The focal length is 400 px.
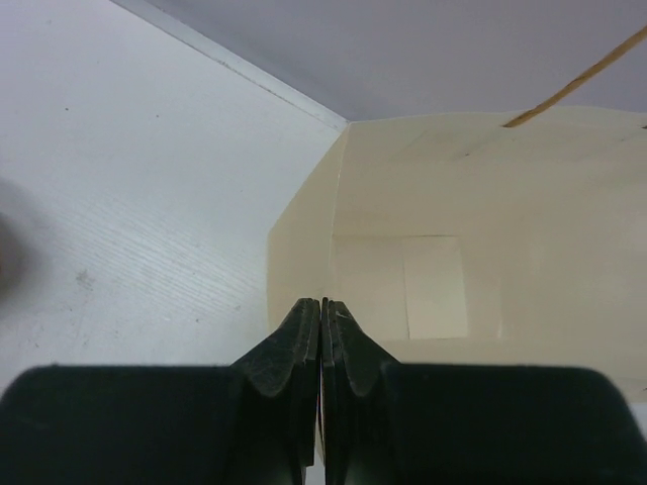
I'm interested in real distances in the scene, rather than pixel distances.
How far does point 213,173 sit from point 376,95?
0.595ft

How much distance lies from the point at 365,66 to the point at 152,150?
0.222 metres

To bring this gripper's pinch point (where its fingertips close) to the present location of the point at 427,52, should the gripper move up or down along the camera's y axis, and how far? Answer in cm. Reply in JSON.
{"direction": "up", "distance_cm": 17.2}

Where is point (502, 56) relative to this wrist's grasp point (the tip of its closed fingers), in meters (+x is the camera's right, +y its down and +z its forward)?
(0.136, -0.154, 0.139)

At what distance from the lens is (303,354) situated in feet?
0.298

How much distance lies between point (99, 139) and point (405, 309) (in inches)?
13.35

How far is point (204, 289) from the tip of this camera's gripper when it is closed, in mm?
254

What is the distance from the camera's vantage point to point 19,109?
14.70 inches

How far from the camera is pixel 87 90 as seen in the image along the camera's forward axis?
38.9 centimetres

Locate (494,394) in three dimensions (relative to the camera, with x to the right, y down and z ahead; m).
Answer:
(0.014, 0.012, 0.032)

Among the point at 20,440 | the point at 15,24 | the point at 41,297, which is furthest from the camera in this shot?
the point at 15,24

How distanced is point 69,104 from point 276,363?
41.3 cm

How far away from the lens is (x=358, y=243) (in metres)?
0.389

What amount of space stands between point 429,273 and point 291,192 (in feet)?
0.528

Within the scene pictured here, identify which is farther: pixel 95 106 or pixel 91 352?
pixel 95 106

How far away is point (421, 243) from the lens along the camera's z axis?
0.397m

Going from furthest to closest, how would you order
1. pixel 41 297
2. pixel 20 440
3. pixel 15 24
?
pixel 15 24
pixel 41 297
pixel 20 440

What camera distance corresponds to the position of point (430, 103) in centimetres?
37.4

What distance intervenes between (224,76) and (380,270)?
0.854 feet

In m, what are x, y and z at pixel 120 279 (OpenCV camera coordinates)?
(-0.185, 0.035, 0.365)

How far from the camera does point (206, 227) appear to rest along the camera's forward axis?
1.274 feet

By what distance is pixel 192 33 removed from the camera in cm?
42.4

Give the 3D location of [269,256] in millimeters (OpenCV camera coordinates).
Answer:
(-51, 15, 390)

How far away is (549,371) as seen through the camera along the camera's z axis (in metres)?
0.033

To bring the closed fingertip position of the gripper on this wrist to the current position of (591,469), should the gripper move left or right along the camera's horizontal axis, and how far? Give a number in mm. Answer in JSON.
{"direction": "right", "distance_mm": 22}

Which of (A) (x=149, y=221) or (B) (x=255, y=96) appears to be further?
(B) (x=255, y=96)
